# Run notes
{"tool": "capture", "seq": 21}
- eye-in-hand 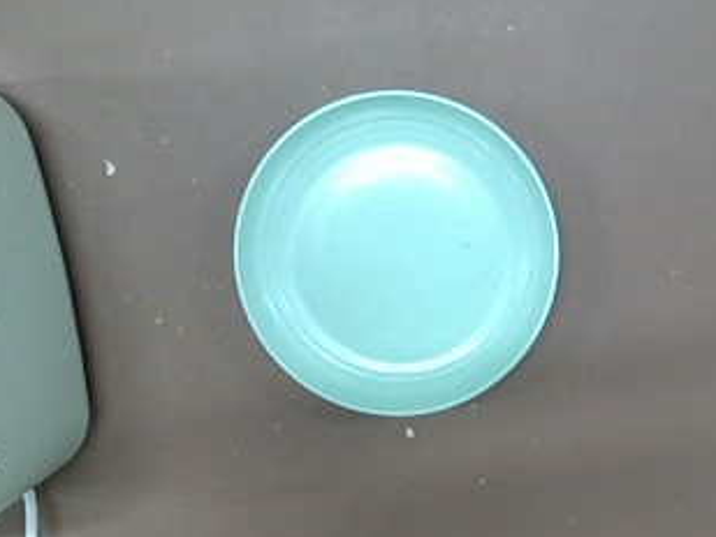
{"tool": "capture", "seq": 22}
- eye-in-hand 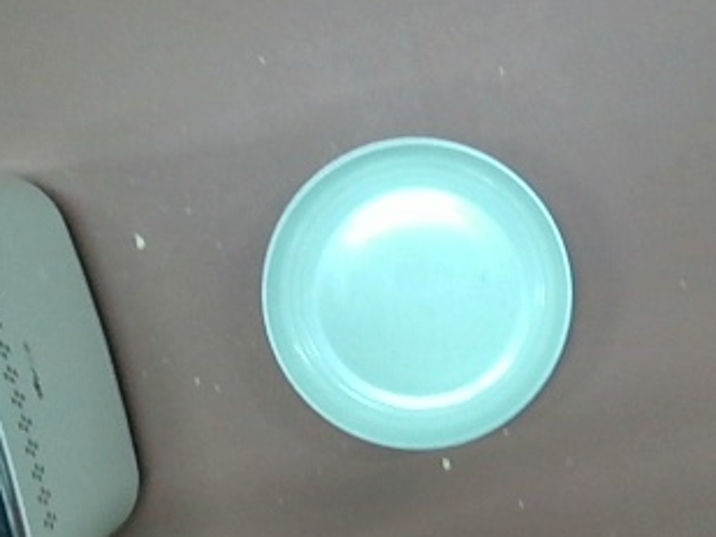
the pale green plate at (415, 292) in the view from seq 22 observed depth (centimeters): 59.0
